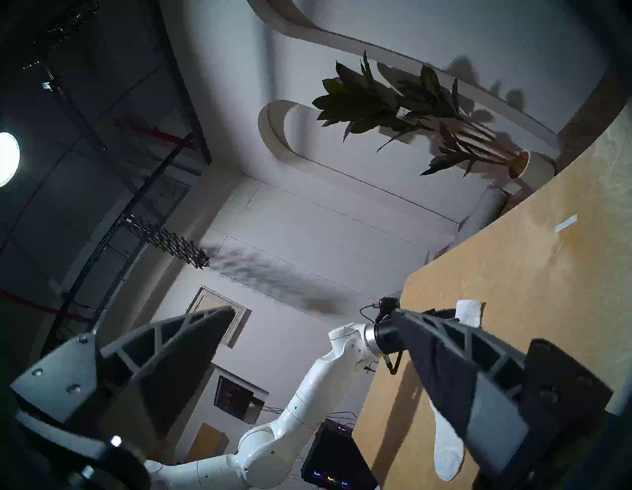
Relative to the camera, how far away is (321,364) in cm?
50.0

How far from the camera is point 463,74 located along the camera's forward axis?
1.26 m

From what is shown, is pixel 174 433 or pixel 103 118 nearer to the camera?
pixel 174 433

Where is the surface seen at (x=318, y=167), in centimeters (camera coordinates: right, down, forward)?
(6.5, -80.4, 252.4)

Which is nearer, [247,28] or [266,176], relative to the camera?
[247,28]

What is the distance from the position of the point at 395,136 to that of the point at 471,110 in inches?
18.91

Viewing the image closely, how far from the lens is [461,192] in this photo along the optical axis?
1984 mm

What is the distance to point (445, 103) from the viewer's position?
1.25 metres

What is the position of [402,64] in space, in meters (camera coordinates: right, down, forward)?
(0.542, -1.075, 1.296)

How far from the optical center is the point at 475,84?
4.165 ft

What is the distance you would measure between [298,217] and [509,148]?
6.647 feet

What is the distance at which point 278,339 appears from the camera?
2.22m

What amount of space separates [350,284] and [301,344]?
2.519 ft

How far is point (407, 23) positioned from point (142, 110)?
3652 mm

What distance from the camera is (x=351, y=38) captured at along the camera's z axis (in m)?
1.38

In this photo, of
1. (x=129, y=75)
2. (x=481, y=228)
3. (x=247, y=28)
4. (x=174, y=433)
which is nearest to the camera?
(x=247, y=28)

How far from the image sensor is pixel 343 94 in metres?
1.31

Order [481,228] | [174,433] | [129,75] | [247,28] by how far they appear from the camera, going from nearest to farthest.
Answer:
[247,28] → [481,228] → [174,433] → [129,75]

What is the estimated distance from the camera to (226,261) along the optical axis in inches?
98.19

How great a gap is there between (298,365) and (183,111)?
2.77 m

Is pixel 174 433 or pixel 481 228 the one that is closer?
pixel 481 228

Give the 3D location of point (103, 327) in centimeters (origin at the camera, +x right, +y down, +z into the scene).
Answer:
(-209.7, 84.4, 207.0)

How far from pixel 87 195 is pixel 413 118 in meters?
3.97
